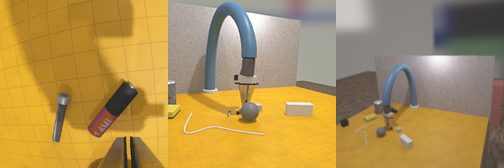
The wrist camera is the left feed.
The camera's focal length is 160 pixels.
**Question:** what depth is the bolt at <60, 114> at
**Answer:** about 13.2 cm

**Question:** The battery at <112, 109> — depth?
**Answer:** about 11.3 cm

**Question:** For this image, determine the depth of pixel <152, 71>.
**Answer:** about 11.2 cm

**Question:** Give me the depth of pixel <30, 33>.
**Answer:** about 13.6 cm

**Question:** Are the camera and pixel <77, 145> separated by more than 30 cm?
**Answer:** no

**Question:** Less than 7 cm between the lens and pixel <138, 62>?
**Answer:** no

